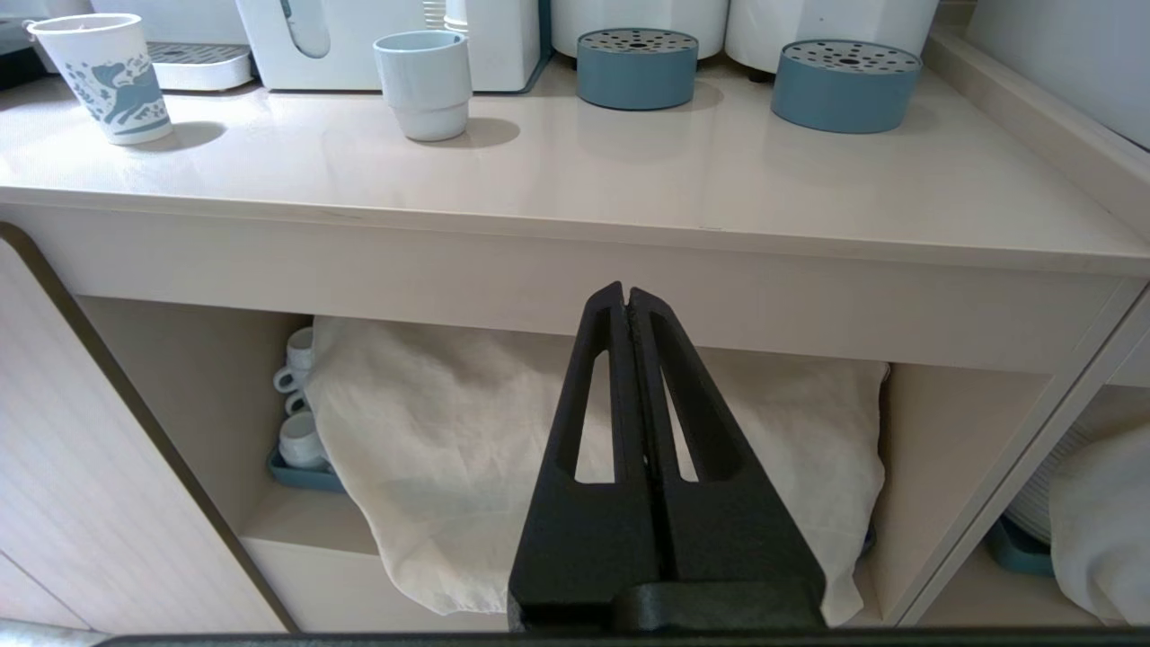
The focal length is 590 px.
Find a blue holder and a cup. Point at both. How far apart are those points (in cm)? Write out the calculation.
Blue holder: at (844, 79), depth ≈ 49.4 cm
Cup: at (420, 57), depth ≈ 45.6 cm
Gap across the image ≈ 34.4 cm
Depth gap = 49.4 - 45.6 = 3.8 cm
Distance = sqrt(gap across the image^2 + depth gap^2) = sqrt(34.4^2 + 3.8^2) = 34.6 cm
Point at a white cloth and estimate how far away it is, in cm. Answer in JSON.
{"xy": [433, 396], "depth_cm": 72.1}
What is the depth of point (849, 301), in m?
0.405
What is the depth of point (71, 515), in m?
0.751
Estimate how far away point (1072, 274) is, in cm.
37.1
